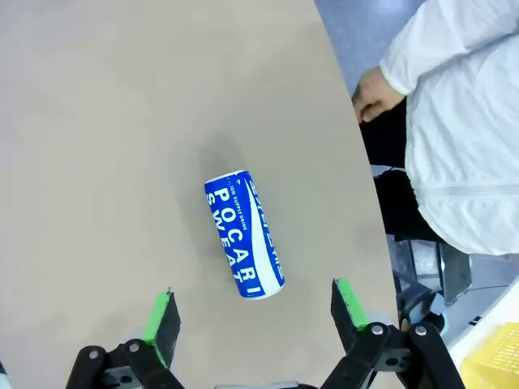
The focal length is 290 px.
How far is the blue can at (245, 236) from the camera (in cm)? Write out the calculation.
Actual size ≈ 12.9 cm
Edges: (225, 175), (265, 297)
Apparent size = √((265 - 225)² + (297 - 175)²) = 128 px
Depth = focal length × actual size / apparent size = 290 × 12.9 / 128 = 29.2 cm
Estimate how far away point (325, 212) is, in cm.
36.0
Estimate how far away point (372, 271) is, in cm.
37.7
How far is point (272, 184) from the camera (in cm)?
34.4
